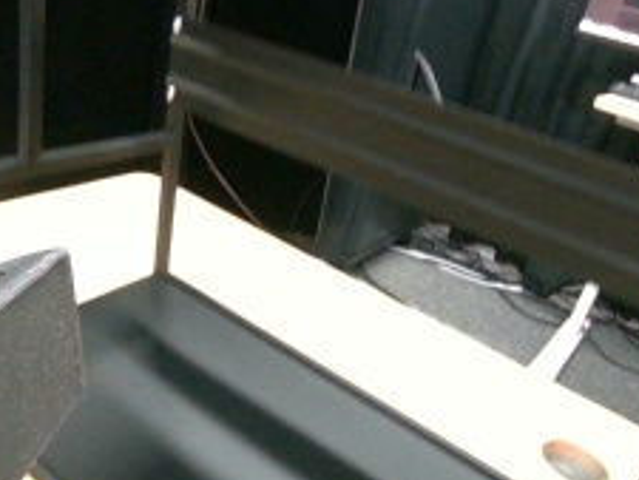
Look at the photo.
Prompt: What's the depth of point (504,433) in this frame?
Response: approximately 35 centimeters

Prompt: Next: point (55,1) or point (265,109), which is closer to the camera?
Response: point (265,109)

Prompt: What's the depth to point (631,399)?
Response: approximately 180 centimeters

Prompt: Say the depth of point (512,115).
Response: approximately 217 centimeters

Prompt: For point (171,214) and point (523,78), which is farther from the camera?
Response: point (523,78)

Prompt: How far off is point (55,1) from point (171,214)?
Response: approximately 112 centimeters

